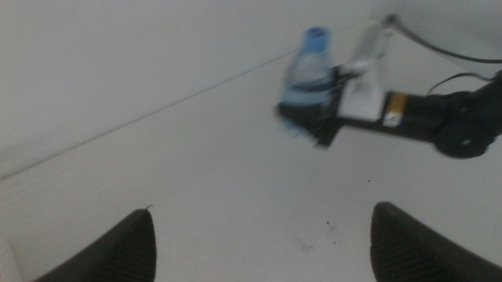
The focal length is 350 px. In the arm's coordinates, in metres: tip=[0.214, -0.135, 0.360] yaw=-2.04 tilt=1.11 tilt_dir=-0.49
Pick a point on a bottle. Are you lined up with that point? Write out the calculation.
Bottle: at (305, 74)
Where the gripper would land if lowered straight down: below the image
Offset right in the image ≈ 0.067 m
Offset up in the image ≈ 0.285 m
Image right, in the arm's axes = (cos(yaw), sin(yaw)) = (cos(-2.04), sin(-2.04)) = (-0.452, -0.892)
Image up, in the arm's axes = (-sin(yaw), cos(yaw)) = (0.892, -0.452)
Move = offset right × image right + offset up × image up = 0.067 × (-0.452, -0.892) + 0.285 × (0.892, -0.452) = (0.224, -0.189) m
Target = tip + move = (0.214, -0.135) + (0.224, -0.189) = (0.438, -0.324) m
Distance to move = √(0.224² + (-0.189)²) = 0.293 m
Lined up (within 0.02 m)? 0.293 ≥ 0.02, so no
